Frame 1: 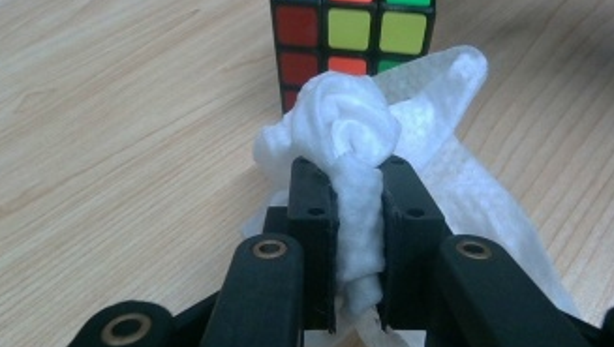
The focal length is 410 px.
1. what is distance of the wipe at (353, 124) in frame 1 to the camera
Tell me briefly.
Its depth is about 0.100 meters.
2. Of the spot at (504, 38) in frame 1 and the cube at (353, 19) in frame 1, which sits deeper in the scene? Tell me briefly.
The farther one is the spot at (504, 38) in frame 1.
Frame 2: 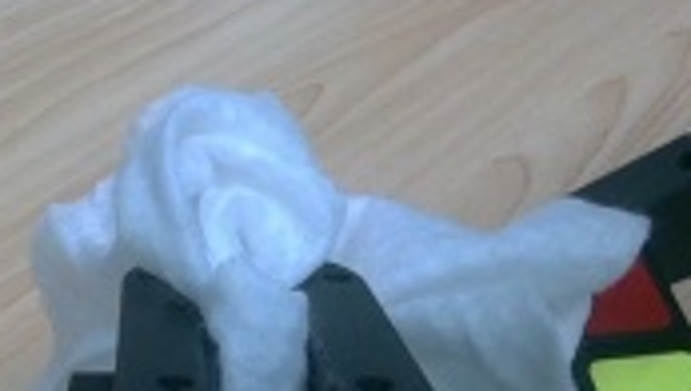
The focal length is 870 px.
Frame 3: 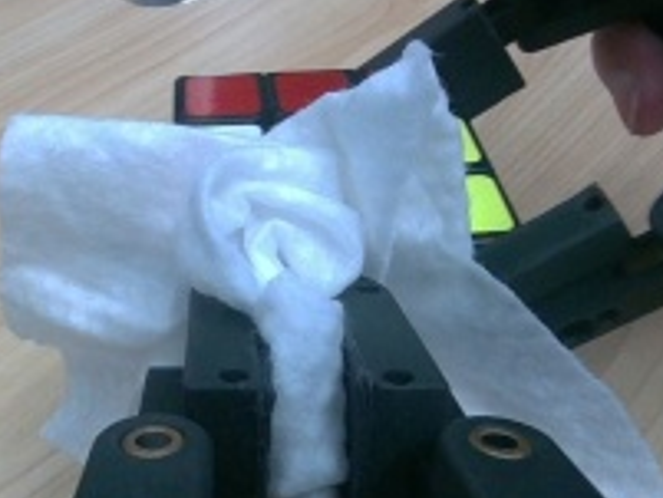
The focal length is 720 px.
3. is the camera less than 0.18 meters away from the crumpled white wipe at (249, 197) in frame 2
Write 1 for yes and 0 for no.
1
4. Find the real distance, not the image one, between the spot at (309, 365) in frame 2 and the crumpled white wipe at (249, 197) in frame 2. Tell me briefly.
They're about 0.023 meters apart.
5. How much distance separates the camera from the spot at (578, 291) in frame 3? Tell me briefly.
0.113 meters.
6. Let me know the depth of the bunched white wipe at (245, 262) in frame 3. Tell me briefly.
The bunched white wipe at (245, 262) in frame 3 sits about 0.090 meters away.
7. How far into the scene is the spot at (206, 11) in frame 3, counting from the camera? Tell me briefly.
I'd say 0.343 meters.
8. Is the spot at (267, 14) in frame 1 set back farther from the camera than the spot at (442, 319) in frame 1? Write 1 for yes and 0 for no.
1
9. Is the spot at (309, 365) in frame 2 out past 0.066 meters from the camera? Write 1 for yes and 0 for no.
1
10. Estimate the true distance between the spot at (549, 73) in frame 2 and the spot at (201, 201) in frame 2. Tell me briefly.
Around 0.217 meters.
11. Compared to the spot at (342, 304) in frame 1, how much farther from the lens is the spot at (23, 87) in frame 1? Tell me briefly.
About 0.123 meters further away.
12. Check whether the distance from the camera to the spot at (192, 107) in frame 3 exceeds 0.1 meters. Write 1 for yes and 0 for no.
1
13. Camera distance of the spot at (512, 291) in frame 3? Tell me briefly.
0.104 meters or so.
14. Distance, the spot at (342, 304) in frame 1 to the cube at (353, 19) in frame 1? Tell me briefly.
Best guess: 0.098 meters.
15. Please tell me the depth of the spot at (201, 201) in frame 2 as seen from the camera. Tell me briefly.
It's about 0.098 meters away.
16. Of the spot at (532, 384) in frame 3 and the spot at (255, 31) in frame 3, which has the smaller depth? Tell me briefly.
the spot at (532, 384) in frame 3
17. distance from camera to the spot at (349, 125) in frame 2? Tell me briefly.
Estimated at 0.275 meters.
